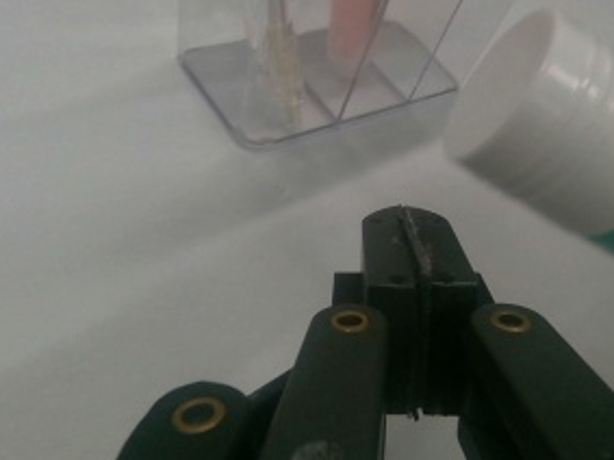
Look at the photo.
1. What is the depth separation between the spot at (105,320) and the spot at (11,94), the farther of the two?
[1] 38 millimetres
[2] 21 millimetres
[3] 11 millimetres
[1] 38 millimetres
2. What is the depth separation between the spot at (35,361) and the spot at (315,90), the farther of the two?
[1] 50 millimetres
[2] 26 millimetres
[1] 50 millimetres
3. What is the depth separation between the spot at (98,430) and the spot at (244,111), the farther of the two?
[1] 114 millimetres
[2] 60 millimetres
[2] 60 millimetres
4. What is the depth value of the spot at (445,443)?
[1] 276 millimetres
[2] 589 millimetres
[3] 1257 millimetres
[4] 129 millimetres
[4] 129 millimetres
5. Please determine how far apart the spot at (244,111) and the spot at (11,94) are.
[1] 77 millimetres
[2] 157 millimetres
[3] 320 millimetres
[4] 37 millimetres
[1] 77 millimetres
